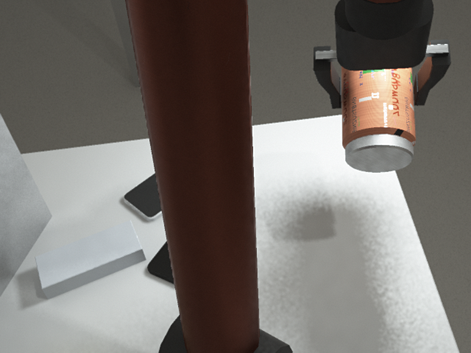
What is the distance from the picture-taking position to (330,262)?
0.73m

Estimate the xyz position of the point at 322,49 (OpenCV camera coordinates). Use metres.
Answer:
(0.085, -0.123, 0.569)

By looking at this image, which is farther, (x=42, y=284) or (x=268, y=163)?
(x=268, y=163)

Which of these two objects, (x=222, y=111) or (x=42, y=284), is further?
(x=42, y=284)

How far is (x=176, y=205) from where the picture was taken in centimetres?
37.4

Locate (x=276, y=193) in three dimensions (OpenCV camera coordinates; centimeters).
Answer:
(5.7, 2.4, 82.2)

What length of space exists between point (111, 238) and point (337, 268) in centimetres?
29.2

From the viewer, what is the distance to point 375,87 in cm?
60.1

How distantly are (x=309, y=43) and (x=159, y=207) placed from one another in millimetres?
1802

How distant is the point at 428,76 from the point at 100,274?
18.07 inches

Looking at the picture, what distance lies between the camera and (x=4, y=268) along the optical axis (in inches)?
29.56

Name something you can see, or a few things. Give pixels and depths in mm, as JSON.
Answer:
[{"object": "box", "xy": [89, 259], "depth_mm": 744}]

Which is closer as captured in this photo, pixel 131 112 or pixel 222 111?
pixel 222 111

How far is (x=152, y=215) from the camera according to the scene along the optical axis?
808mm

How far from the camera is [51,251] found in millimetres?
762

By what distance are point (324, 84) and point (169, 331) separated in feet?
0.92

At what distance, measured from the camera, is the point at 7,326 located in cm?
71.7

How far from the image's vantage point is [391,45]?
50.7 centimetres
